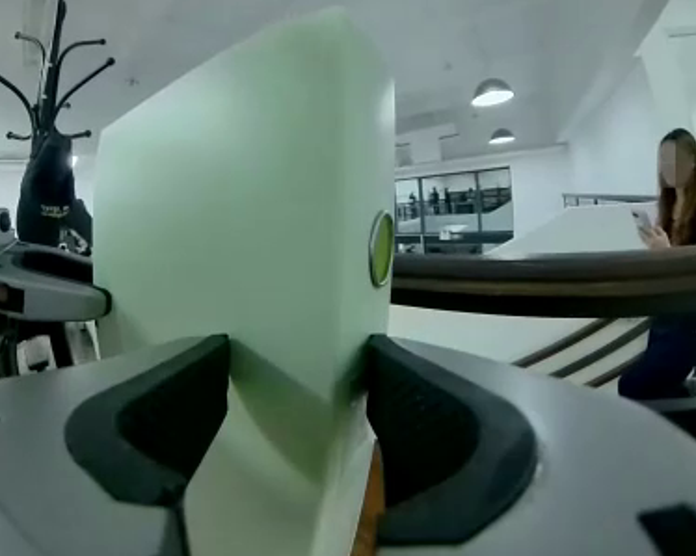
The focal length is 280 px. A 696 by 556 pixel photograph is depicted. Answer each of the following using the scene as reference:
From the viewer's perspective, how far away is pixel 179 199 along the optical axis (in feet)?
0.339

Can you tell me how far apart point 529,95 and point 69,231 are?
681.4 cm

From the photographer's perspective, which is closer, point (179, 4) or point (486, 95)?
point (179, 4)

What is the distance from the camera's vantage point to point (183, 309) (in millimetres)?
114

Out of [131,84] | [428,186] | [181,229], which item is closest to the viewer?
[181,229]

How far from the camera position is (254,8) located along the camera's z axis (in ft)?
6.946

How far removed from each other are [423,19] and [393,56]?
93.7 cm

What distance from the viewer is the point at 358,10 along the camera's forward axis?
2420mm

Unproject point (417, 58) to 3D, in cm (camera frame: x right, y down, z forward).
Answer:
(126.5, -334.8, 359.3)

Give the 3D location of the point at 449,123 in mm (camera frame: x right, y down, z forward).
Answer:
(2356, -3230, 5517)

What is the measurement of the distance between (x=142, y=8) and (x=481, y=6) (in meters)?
4.138

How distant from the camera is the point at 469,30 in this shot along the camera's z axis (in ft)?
9.456

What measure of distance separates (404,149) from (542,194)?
324.8cm

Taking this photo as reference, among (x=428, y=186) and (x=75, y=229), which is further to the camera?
(x=428, y=186)

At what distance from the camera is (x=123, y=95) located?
9.978 ft

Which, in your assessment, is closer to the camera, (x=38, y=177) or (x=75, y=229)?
(x=38, y=177)

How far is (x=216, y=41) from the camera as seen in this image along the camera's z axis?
258.2cm

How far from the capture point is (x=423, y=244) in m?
7.504

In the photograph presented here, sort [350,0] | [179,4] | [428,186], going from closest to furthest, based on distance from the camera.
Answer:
[179,4] → [350,0] → [428,186]

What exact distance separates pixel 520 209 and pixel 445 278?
22.366 ft

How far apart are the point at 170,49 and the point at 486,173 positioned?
22.346ft

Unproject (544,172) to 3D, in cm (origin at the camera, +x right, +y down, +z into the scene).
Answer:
(439.6, -202.9, 544.7)

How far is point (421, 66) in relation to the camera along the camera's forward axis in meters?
3.835
